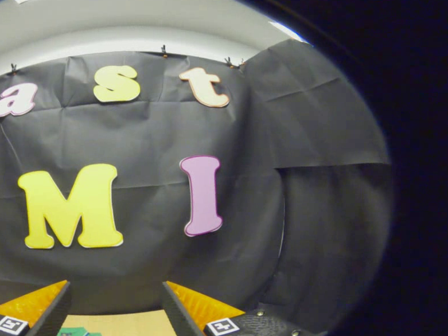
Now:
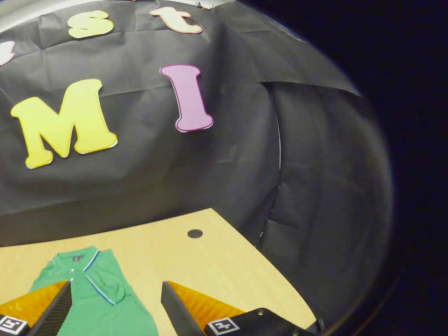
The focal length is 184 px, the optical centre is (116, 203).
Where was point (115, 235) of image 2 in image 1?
[106, 321]
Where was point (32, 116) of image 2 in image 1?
[39, 193]
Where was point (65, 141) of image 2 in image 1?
[69, 230]
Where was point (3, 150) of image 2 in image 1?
[4, 218]
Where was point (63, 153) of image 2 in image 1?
[66, 243]
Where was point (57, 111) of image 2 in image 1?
[65, 195]
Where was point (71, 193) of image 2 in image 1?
[67, 281]
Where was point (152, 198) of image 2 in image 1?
[147, 294]
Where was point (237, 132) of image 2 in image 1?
[244, 229]
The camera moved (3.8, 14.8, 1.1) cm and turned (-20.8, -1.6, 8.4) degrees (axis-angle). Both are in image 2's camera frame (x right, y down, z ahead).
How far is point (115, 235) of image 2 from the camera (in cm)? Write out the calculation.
Same point in image 1: (106, 321)
Lens distortion: too large to triangulate
Depth by eye ≈ 69.0 cm
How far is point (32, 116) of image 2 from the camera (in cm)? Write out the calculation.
Same point in image 1: (39, 193)
Lens distortion: too large to triangulate
Depth by eye ≈ 57.1 cm
